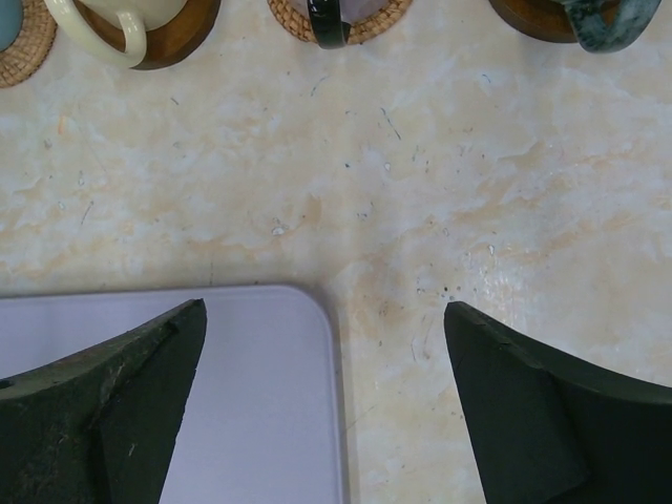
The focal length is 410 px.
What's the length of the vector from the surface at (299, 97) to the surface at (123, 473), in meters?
It's about 0.241 m.
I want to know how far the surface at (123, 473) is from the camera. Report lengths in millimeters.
About 91 mm.
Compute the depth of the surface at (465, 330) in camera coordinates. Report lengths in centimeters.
12.9 cm.
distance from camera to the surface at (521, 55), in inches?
Close to 10.0 in.
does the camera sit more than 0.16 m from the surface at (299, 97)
Yes.
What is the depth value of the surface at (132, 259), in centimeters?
About 29.2 cm.
